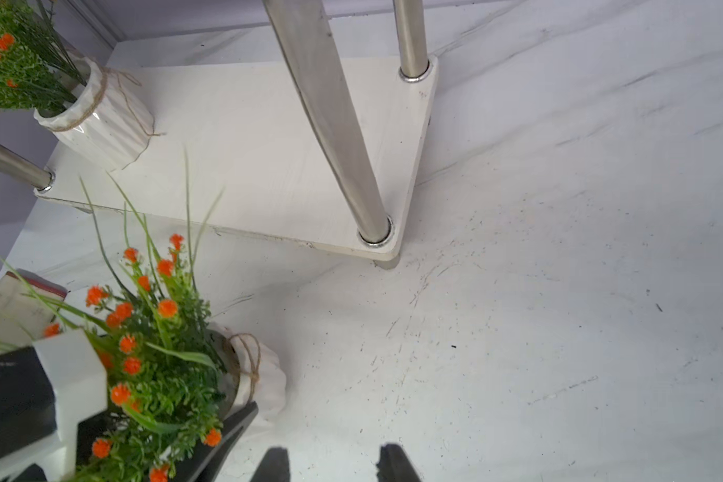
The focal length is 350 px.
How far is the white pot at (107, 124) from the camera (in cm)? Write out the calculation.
True span ≈ 10.2 cm
Edge pixels: (74, 149), (132, 79)
Apparent span = √((132 − 74)² + (149 − 79)²) = 91 px
Depth = focal length × true span / apparent span = 350 × 10.2 / 91 = 39.2 cm
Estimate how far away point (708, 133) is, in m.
0.30
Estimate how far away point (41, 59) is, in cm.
34.1
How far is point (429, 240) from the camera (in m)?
0.35
